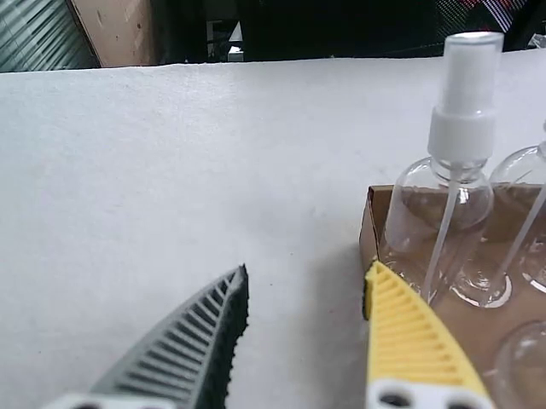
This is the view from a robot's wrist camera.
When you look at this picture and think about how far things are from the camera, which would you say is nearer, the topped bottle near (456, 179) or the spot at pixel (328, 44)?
The topped bottle near (456, 179), I think.
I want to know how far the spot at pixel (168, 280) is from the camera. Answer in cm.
Approximately 24.8 cm.
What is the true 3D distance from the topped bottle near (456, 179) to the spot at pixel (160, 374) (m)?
About 0.136 m apart.
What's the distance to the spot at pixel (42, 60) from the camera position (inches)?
Its depth is about 34.8 in.
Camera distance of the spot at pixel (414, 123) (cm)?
It's about 35.2 cm away.
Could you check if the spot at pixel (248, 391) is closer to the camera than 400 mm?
yes
